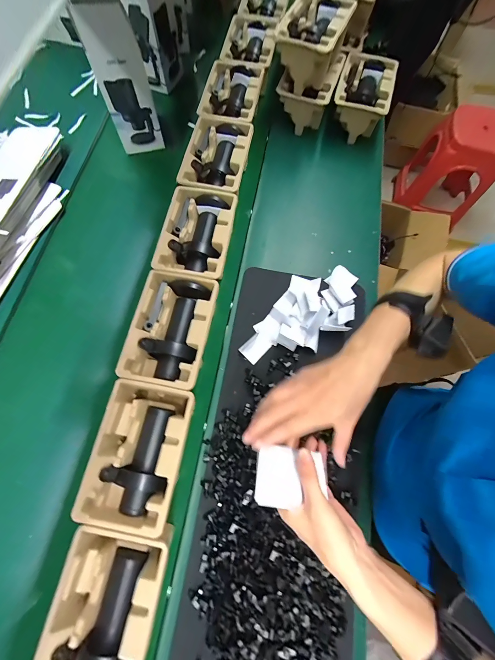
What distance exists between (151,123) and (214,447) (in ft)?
2.78

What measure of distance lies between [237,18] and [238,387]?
1141mm

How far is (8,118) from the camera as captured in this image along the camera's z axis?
82.6cm

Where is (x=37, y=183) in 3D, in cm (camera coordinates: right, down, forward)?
(-54.3, -37.8, 69.0)

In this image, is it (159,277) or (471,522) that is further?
(159,277)

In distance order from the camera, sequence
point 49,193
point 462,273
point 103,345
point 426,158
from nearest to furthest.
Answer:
point 462,273 → point 49,193 → point 103,345 → point 426,158

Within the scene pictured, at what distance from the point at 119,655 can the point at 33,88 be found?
1.38 metres

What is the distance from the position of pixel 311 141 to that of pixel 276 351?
0.67 m

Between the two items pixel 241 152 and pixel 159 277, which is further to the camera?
pixel 241 152

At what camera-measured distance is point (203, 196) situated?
0.62 m

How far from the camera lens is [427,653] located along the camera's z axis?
0.761 feet

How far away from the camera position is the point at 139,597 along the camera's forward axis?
390 millimetres

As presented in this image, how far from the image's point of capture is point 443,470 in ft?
0.89

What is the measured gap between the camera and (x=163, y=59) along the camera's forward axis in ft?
2.58

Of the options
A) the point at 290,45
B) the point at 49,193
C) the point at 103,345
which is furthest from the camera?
the point at 103,345

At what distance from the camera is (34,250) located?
0.69 metres

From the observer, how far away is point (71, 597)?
0.40m

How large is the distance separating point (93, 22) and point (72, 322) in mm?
767

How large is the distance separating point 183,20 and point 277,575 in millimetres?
1499

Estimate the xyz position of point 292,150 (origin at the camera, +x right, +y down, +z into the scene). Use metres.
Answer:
(0.144, -0.576, 0.856)

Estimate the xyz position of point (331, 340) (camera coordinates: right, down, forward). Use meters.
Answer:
(0.192, 0.025, 0.608)

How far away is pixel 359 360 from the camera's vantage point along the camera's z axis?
0.30 metres

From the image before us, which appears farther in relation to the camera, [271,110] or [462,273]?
[271,110]
